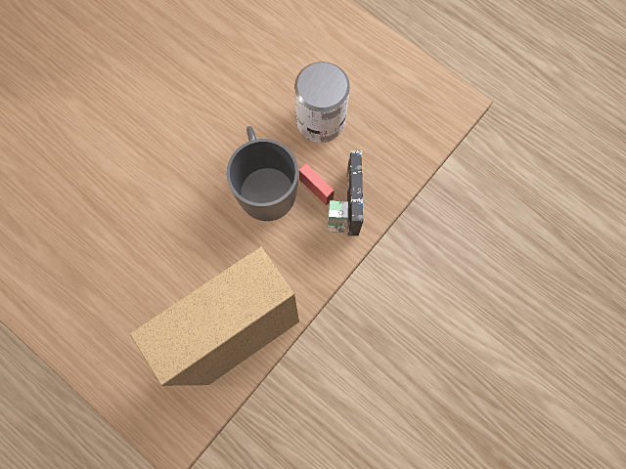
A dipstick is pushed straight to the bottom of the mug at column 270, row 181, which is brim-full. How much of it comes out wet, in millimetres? 86 millimeters
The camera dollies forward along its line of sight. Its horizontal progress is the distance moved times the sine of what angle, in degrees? 14 deg
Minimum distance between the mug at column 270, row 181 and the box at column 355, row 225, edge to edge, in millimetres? 70 millimeters
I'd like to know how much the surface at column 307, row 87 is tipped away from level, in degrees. 0 deg
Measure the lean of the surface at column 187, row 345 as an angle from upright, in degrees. 90 deg
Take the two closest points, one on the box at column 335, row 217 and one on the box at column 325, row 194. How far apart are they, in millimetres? 17 millimeters
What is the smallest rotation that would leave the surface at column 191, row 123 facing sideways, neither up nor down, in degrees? 90 deg
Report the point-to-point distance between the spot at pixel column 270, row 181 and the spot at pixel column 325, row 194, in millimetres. 93 millimeters
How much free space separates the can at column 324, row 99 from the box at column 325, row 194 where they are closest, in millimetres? 49 millimeters
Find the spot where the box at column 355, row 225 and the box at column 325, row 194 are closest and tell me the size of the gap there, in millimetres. 20 millimeters
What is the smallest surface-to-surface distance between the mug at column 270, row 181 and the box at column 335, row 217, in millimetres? 48 millimeters
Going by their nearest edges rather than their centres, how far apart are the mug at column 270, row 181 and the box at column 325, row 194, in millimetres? 6 millimeters
